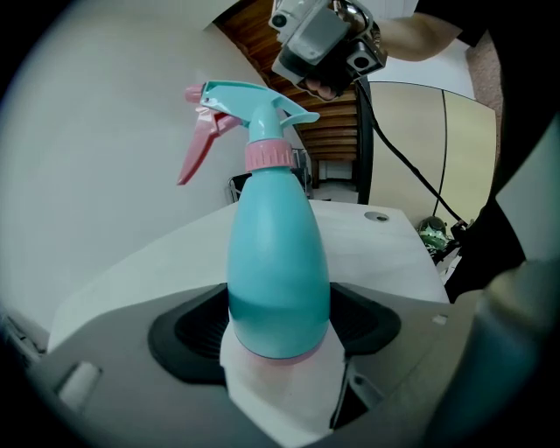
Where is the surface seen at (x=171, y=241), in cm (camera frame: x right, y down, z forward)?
(-29.4, 6.0, 29.2)

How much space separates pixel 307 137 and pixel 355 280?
10.053 feet

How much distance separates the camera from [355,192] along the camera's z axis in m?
2.98

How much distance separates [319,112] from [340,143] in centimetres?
86.0

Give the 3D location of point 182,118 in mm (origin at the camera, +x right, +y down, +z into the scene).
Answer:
(-764, -790, 729)

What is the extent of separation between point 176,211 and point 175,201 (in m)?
0.07

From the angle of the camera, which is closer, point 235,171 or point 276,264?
point 276,264

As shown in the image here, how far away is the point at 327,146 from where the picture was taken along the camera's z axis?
2.67 m

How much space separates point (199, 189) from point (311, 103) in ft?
6.83

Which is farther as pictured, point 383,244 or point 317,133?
point 317,133

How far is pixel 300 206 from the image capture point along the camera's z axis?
6.1cm

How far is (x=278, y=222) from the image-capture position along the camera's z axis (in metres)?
0.06

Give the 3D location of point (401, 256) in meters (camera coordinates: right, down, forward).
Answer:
(0.196, 0.060, 0.166)

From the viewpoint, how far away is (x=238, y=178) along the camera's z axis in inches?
48.72

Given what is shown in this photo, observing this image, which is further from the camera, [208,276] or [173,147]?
[173,147]

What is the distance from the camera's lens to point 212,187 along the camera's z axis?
3.635ft

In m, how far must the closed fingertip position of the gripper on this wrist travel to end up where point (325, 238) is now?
0.15

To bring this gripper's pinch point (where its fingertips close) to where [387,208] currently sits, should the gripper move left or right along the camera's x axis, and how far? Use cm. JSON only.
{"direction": "right", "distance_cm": 32.4}

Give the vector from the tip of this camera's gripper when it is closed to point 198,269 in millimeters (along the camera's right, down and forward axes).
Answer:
(-149, 31, 87)

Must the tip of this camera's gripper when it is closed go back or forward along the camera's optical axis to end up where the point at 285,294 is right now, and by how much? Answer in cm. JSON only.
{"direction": "back", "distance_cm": 5.5}

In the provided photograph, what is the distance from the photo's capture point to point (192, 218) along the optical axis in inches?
38.60

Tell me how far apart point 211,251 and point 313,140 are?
308.8 centimetres

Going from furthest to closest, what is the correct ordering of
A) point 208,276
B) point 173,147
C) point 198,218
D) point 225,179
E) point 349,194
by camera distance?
point 349,194
point 225,179
point 198,218
point 173,147
point 208,276

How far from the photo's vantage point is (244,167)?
1406 millimetres

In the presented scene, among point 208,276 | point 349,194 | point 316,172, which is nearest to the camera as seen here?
point 208,276

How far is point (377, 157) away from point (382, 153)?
2.80 inches

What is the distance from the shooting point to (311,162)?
3288 mm
